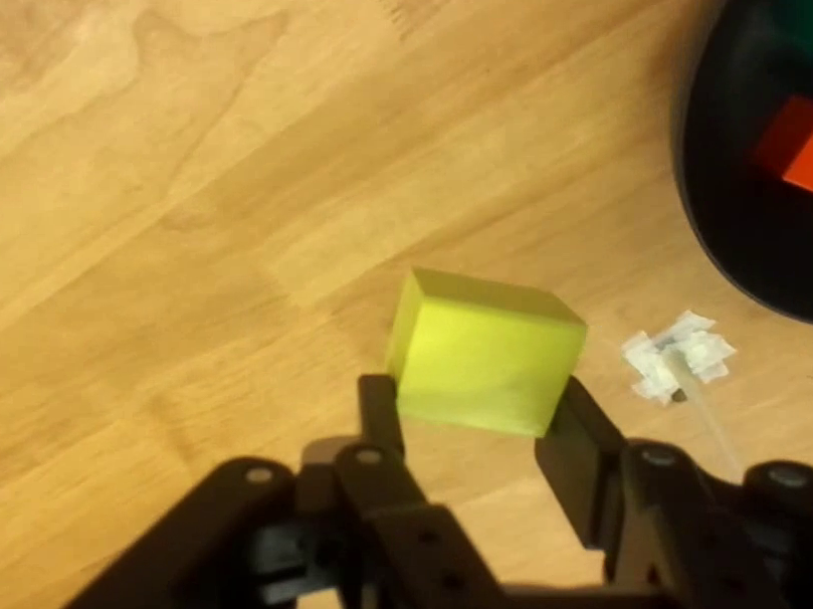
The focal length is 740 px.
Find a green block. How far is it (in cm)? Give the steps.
Pixel: (486, 337)
Endpoints: (391, 337), (572, 370)
Apparent span = sqrt((572 - 391)^2 + (370 - 337)^2) = 184 px
True span: about 3.9 cm
Depth = focal length * true span / apparent span = 740 * 3.9 / 184 = 15.7 cm
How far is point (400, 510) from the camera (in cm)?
10.4
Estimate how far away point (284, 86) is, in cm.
31.4
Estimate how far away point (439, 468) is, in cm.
41.6
